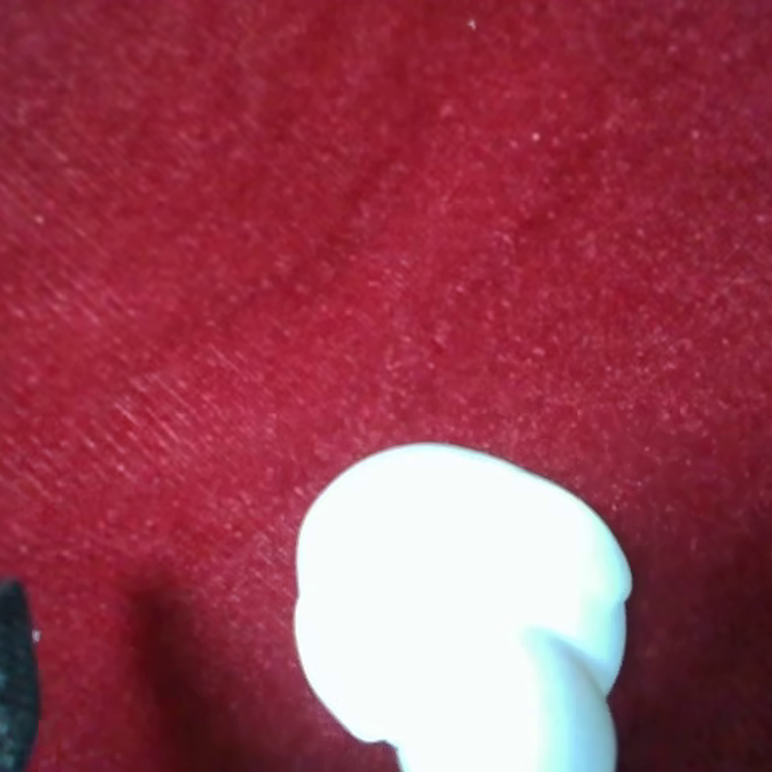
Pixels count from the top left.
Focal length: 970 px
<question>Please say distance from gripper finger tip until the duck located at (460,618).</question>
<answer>about 0.007 metres</answer>
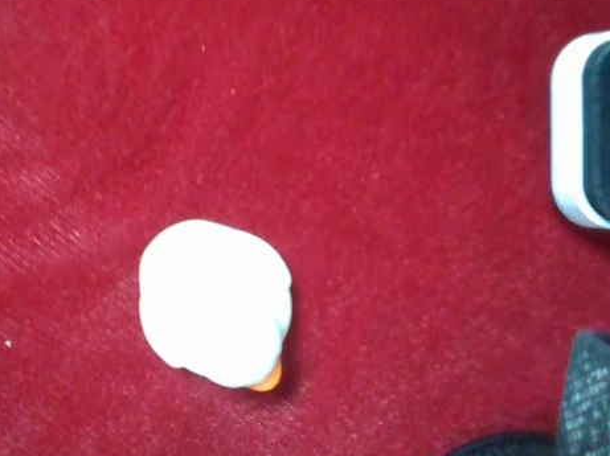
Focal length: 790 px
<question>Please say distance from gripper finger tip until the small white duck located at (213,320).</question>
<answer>about 0.102 metres</answer>
